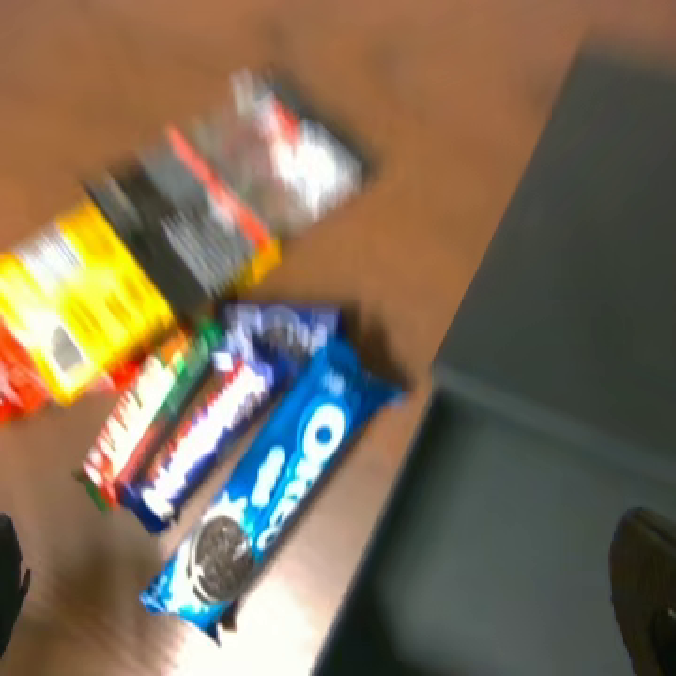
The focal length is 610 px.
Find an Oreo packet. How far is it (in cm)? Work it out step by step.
Location: (335, 397)
Edges: (177, 614), (361, 367)
Apparent span = sqrt((361 - 177)**2 + (614 - 367)**2) = 308 px
Real span ~ 16.8 cm
Depth = focal length * real span / apparent span = 610 * 16.8 / 308 = 33.3 cm
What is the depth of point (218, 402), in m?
0.36
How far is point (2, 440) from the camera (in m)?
0.43
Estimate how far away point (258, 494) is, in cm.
33.0
